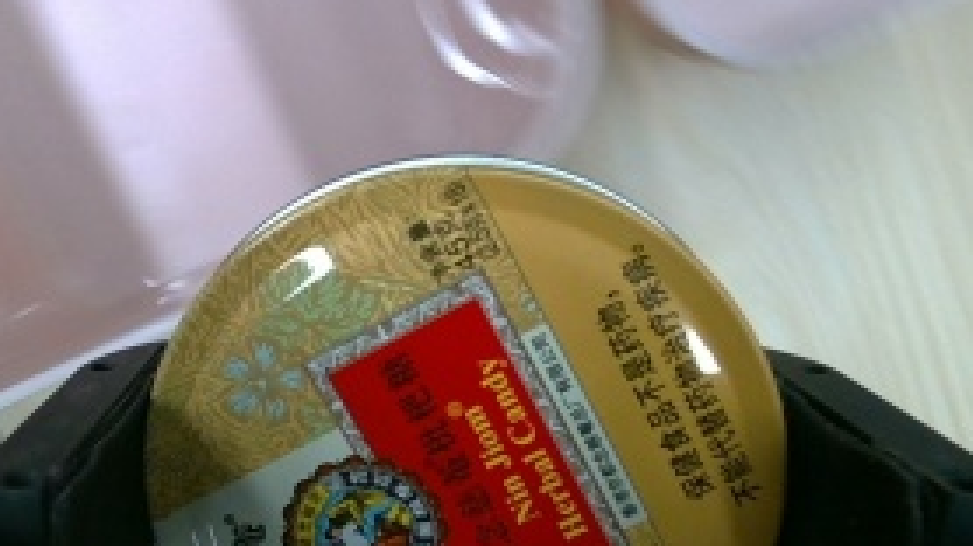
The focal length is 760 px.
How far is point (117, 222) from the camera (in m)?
0.24
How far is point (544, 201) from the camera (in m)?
0.07
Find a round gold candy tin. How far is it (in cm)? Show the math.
Location: (467, 446)
Edges: (148, 456), (782, 456)
Span in pixels = 782 - 148 = 634 px
Real span ≈ 6.1 cm
Depth = focal length × real span / span in pixels = 760 × 6.1 / 634 = 7.3 cm
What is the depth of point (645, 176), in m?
0.25
